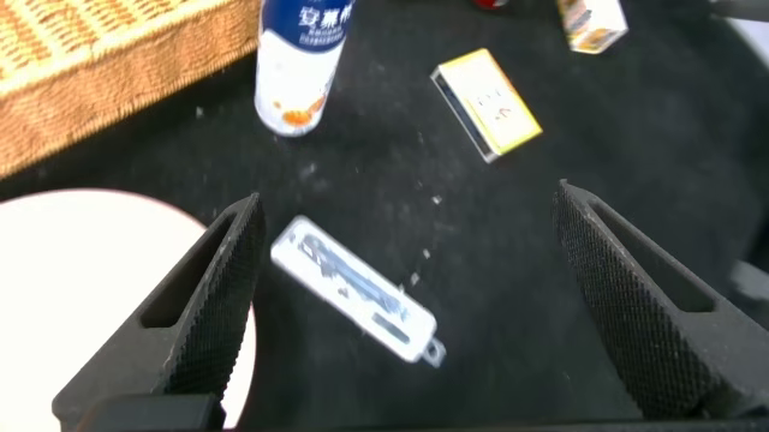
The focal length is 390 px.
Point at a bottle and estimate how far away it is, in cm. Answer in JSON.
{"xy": [303, 24], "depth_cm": 19.1}
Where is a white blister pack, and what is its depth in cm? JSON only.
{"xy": [308, 253], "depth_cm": 26.6}
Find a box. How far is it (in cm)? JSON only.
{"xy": [474, 84], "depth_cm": 35.3}
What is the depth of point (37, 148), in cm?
23.6
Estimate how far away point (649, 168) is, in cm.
41.6
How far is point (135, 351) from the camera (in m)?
0.070
